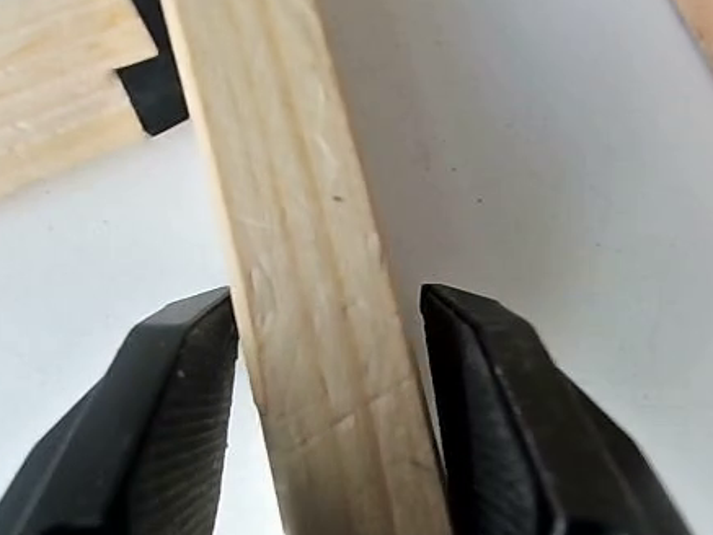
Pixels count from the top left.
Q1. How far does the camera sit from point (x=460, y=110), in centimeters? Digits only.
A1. 12.1

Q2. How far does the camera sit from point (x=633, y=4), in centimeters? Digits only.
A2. 13.6

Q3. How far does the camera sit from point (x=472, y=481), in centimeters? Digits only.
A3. 6.9

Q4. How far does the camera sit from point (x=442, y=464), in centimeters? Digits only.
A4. 8.1

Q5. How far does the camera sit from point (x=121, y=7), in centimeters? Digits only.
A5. 10.0

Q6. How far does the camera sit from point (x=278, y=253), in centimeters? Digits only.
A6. 7.7

